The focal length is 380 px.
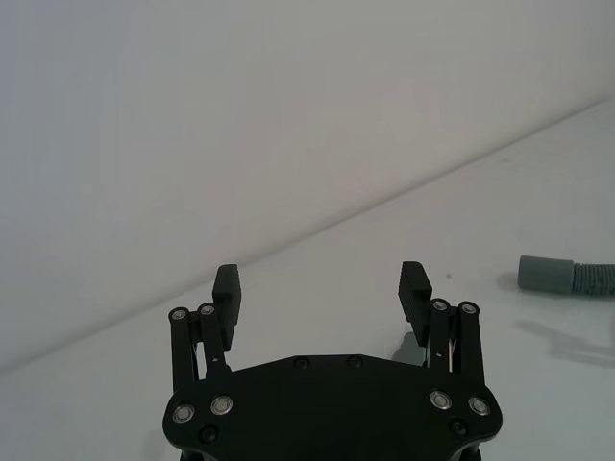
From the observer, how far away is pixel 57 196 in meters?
0.37

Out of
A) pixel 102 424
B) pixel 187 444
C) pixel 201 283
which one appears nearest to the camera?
pixel 187 444

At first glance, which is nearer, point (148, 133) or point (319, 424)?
point (319, 424)

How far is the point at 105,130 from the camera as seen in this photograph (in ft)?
1.23

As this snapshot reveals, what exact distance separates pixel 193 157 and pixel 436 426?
1.271 ft

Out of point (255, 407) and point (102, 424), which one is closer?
point (255, 407)

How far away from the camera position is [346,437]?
0.09 metres

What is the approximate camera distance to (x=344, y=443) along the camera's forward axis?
9.0cm

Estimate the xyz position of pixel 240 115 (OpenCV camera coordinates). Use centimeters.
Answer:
(-7.9, -12.6, 43.6)

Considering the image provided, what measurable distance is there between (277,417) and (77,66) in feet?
1.26

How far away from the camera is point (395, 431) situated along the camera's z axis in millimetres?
92

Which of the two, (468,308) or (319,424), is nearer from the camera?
(319,424)

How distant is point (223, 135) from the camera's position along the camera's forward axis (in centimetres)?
43.3

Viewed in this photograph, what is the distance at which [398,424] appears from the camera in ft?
0.31

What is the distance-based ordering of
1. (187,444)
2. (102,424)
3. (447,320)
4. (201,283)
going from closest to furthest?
1. (187,444)
2. (447,320)
3. (102,424)
4. (201,283)

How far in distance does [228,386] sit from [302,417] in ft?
0.07

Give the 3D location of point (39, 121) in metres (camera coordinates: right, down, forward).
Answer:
(-0.252, -0.097, 0.351)

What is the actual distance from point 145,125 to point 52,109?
8.2 cm

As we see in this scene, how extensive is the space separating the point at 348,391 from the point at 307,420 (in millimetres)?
14

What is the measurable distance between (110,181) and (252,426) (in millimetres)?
366

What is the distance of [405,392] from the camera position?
0.10 metres

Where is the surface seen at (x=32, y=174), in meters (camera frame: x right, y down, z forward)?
(-0.264, -0.048, 0.357)

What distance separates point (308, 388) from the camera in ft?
0.34
